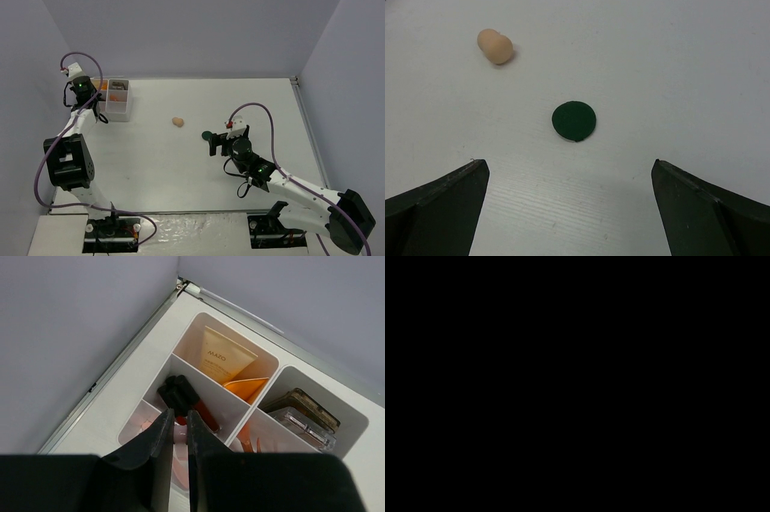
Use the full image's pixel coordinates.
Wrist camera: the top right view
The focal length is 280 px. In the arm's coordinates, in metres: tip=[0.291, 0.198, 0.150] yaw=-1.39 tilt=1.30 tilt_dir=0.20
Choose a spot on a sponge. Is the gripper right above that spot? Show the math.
Sponge: at (495, 47)
Where the gripper would land: (579, 210)
Error right in the picture ≈ -0.103 m
Error up in the picture ≈ 0.197 m
Picture right, in the arm's axes = (cos(yaw), sin(yaw)) = (cos(-1.39), sin(-1.39)) = (0.180, -0.984)
Picture up, in the arm's axes = (-sin(yaw), cos(yaw)) = (0.984, 0.180)
Move = error right × picture right + error up × picture up = -0.103 × (0.180, -0.984) + 0.197 × (0.984, 0.180) = (0.175, 0.137) m
Target = tip + move = (0.291, 0.198) + (0.175, 0.137) = (0.466, 0.335) m
Length of the move = √(0.175² + 0.137²) = 0.222 m
Lined up (within 0.02 m)? 0.222 ≥ 0.02, so no
